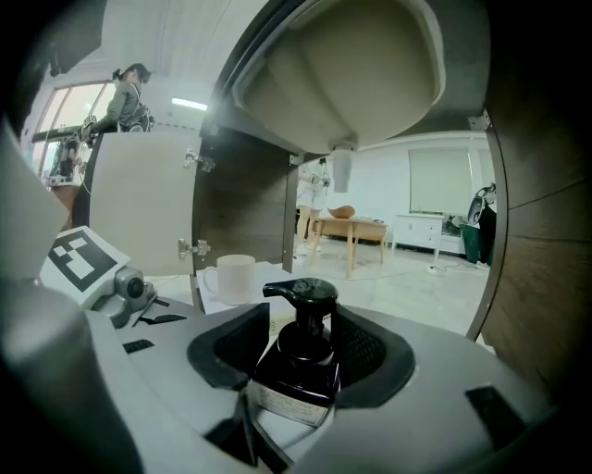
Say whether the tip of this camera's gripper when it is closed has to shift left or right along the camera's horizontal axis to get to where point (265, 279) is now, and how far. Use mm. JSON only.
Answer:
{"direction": "left", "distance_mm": 92}

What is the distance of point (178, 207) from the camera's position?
1.134ft

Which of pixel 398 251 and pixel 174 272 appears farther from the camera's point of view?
pixel 398 251

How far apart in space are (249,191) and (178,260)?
1.166ft

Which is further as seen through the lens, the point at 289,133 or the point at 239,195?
the point at 239,195

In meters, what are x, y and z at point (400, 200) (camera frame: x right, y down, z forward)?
(2.603, -0.905, 3.002)

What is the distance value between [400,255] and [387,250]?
55.0 cm

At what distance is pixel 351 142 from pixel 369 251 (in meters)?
2.513

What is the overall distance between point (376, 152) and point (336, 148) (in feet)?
14.230

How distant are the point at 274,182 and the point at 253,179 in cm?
9.8

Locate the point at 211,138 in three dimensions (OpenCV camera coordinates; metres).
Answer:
(-0.302, -0.346, 0.388)

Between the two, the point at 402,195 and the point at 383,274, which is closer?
the point at 383,274

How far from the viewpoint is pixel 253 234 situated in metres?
0.557

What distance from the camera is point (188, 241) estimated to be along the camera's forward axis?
1.235 feet

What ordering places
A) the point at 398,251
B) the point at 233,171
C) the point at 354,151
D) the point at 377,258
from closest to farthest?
1. the point at 354,151
2. the point at 233,171
3. the point at 377,258
4. the point at 398,251

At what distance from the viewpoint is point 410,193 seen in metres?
2.809

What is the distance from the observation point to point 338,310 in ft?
0.302

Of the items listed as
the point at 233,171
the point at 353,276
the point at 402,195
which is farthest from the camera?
the point at 402,195

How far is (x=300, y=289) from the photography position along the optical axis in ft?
0.332

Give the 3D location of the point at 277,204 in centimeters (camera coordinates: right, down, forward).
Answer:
(-8.5, -14.5, 61.6)

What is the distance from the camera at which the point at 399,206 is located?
3.024 metres

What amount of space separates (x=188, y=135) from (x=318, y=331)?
586mm

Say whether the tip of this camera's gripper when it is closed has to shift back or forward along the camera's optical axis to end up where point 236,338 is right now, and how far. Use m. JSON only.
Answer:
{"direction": "back", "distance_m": 0.041}

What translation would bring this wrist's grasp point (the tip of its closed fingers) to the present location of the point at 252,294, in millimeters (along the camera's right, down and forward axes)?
(-95, 83, 195)

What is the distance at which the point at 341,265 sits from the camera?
1415 millimetres

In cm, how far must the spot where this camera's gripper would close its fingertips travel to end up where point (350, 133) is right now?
31.3

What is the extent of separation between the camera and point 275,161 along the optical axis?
578mm
